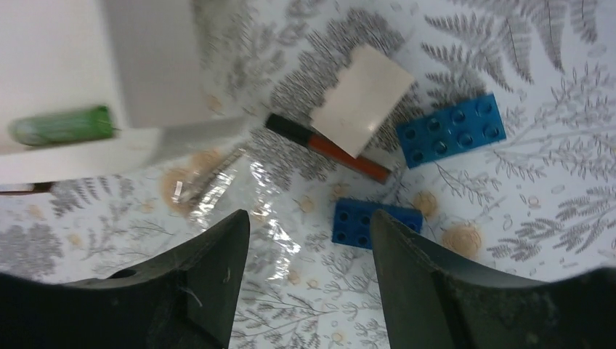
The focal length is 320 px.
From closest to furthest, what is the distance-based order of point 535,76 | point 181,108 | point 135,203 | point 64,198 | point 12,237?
point 181,108 → point 535,76 → point 135,203 → point 64,198 → point 12,237

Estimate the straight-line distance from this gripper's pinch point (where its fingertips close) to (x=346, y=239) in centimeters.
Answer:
9.5

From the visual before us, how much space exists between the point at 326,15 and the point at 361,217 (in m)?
0.151

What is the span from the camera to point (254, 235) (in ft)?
0.923

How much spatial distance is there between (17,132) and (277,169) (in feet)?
0.564

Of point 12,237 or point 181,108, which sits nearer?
point 181,108

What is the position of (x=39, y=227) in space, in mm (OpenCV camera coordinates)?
(-304, 55, 348)

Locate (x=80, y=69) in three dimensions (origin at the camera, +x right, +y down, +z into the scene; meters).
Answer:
(-0.141, -0.066, 0.190)

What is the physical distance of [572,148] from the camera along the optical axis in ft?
0.684

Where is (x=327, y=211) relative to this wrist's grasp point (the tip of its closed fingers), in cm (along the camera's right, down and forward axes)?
(1.4, 1.0, 11.1)

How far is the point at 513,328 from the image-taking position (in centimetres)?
4.9

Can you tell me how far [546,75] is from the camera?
0.204m

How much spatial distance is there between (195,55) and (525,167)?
0.225 metres

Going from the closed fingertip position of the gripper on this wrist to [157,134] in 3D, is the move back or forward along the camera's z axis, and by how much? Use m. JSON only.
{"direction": "back", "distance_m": 0.031}

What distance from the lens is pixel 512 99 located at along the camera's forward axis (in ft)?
0.694

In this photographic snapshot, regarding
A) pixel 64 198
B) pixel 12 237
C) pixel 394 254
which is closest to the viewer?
pixel 394 254

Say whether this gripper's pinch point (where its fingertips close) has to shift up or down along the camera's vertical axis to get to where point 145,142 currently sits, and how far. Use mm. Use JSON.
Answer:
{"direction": "up", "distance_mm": 32}

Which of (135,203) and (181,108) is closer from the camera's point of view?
(181,108)

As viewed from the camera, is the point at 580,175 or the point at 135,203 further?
the point at 135,203

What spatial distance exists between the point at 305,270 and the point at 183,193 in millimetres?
133

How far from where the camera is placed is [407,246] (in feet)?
0.317

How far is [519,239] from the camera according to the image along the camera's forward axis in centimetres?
22.8

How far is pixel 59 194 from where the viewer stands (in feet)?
1.086

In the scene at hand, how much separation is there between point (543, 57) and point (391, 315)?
0.199 metres

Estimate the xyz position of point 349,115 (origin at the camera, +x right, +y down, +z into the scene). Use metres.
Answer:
(0.026, -0.041, 0.210)

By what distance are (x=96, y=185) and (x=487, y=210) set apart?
1.175 feet

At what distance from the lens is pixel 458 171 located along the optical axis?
22.9 centimetres
